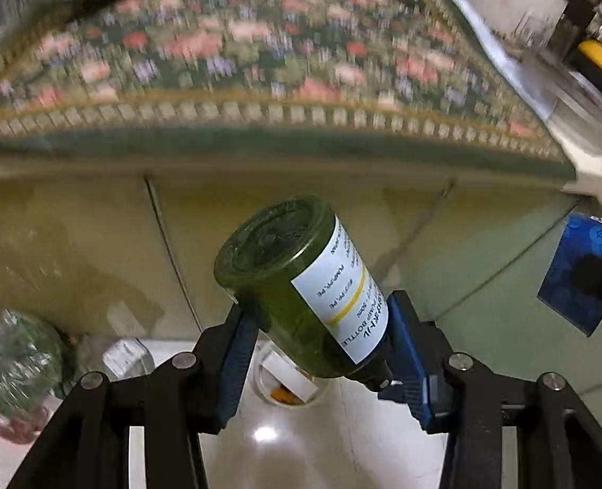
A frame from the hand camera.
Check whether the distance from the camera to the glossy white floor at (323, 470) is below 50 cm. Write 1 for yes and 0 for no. 0
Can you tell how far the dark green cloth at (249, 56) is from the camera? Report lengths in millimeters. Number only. 276
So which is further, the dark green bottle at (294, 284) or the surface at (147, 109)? surface at (147, 109)
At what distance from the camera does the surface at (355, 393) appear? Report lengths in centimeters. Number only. 84.1
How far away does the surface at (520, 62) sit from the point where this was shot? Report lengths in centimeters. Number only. 38.8
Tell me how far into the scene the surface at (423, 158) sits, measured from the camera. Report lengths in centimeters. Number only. 26.1
